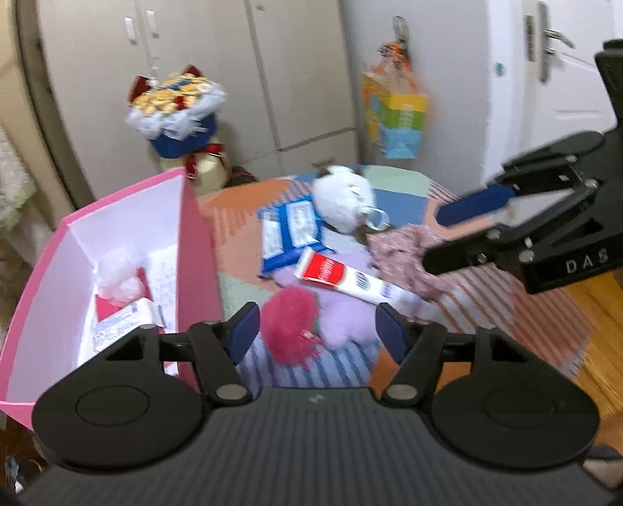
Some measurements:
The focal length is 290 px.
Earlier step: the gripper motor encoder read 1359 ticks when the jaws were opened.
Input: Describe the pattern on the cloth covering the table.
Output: colourful patchwork with stripes
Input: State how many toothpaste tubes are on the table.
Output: one
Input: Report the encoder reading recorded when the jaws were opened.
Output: 1359 ticks
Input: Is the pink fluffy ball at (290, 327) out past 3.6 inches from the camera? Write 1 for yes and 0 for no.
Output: 1
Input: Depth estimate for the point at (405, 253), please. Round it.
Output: 11 inches.
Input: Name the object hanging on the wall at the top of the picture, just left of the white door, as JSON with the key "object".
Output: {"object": "colourful gift bag"}
